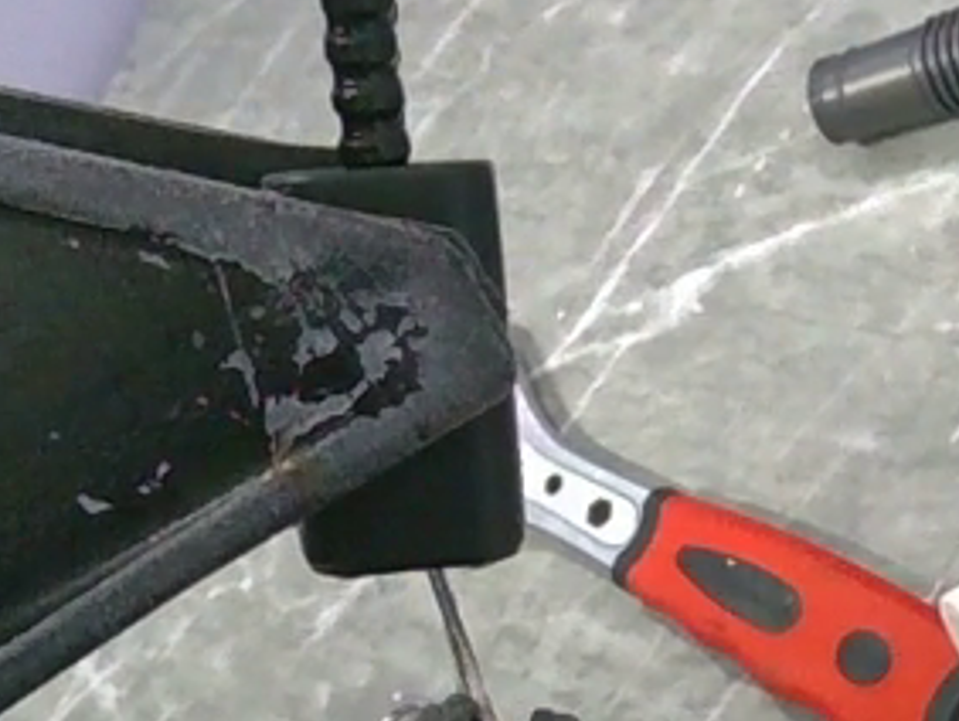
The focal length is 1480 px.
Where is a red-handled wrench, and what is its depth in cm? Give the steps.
Location: (828, 634)
Edge pixels: (752, 679), (822, 546)
Size in the image = sqrt((822 - 752)^2 + (679 - 546)^2) = 150 px
Physical size: about 3.5 cm
Distance from the camera = focal length * physical size / size in the image = 1480 * 3.5 / 150 = 34.5 cm
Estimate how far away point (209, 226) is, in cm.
9.9
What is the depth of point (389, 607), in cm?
46.4
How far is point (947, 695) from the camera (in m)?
0.318
